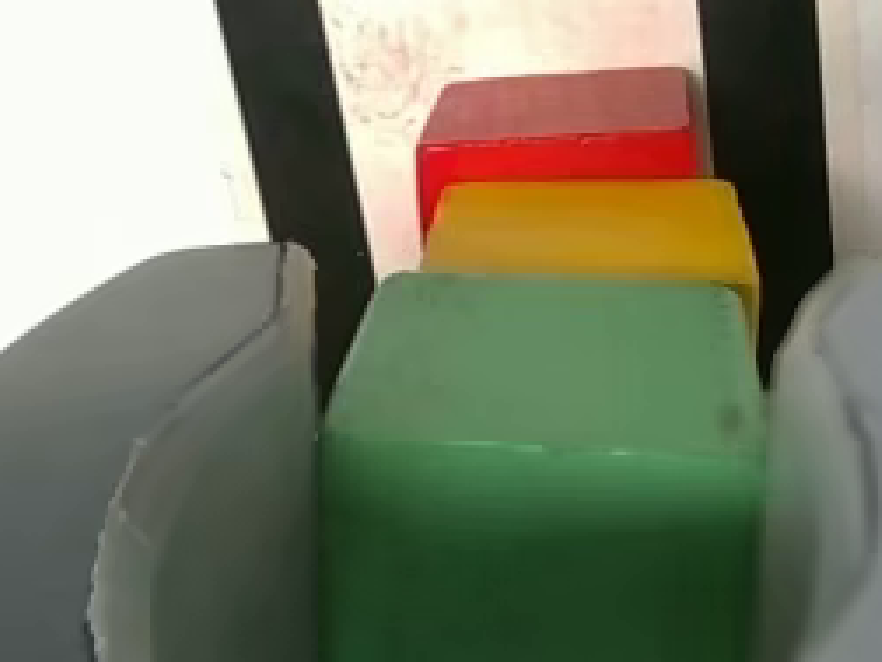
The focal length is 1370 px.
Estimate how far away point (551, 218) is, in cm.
17.8
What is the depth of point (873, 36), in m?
0.218
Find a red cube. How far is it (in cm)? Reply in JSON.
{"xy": [561, 134], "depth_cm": 19.5}
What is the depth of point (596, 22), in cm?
22.5
